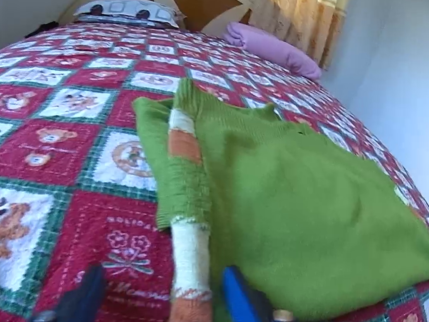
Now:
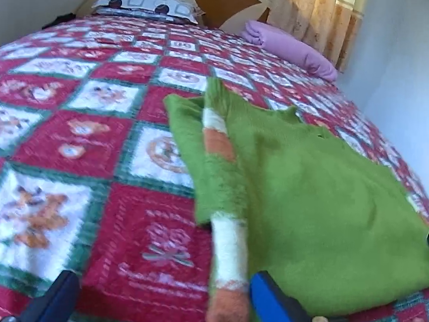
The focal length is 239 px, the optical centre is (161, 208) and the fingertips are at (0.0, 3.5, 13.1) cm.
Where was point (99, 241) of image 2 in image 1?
[59, 250]
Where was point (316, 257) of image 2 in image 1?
[294, 255]
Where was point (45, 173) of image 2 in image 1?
[11, 183]
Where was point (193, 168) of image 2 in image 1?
[157, 172]
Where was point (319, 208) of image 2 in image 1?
[298, 206]
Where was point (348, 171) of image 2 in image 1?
[331, 167]
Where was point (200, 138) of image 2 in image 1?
[165, 140]
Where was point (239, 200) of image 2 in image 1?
[201, 203]
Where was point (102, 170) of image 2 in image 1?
[66, 178]
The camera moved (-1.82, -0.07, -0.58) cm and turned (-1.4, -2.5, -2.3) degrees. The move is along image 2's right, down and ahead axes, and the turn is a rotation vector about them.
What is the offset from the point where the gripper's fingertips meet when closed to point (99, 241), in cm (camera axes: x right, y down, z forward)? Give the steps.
Match in image 1: (59, 250)
Lens distortion: too large to triangulate
Estimated depth: about 13.7 cm
Right of the camera: about -3.7 cm
Down from the camera: about 2.0 cm
Offset = (right, down, depth) - fingertips = (-3.7, 2.0, 13.7) - (0.0, 3.5, 13.1) = (-3.7, -1.5, 0.6) cm
Would the fingertips close on that exact spot? maybe
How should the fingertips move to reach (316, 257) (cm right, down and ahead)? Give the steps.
Match in image 1: (294, 255)
Lens distortion: too large to triangulate
Estimated depth: about 14.2 cm
Right of the camera: about 11.0 cm
Down from the camera: about 3.5 cm
Offset = (right, down, depth) - fingertips = (11.0, 3.5, 14.2) - (0.0, 3.5, 13.1) = (11.0, 0.0, 1.1) cm
Would the fingertips close on that exact spot? no
